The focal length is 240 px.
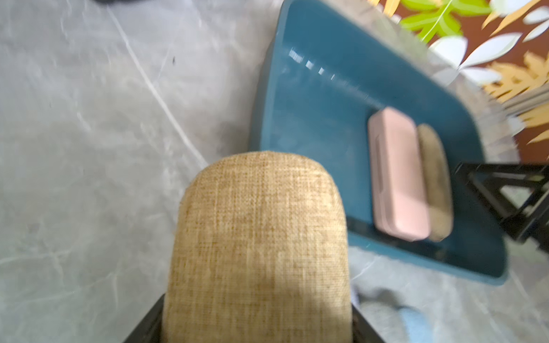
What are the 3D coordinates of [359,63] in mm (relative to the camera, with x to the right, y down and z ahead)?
(114, -138, 338)

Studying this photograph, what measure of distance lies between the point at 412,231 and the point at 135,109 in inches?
12.94

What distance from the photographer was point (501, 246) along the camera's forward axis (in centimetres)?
32.4

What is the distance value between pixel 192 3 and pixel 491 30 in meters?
0.657

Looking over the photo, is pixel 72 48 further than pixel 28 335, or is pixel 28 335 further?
pixel 72 48

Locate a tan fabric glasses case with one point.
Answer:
(258, 256)

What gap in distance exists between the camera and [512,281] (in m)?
0.464

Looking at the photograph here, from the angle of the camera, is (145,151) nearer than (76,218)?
No

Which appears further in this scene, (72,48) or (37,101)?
(72,48)

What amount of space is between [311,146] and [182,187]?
0.163 metres

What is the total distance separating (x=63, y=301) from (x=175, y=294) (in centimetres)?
14.3

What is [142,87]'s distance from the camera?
0.216 meters

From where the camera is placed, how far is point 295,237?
75 mm

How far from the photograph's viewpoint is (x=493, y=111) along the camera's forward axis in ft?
2.218

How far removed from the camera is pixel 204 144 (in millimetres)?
232

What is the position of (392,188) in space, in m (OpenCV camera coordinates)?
(0.142, 0.020, 0.308)

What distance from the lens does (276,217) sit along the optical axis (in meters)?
0.077

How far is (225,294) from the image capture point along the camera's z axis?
0.068 metres
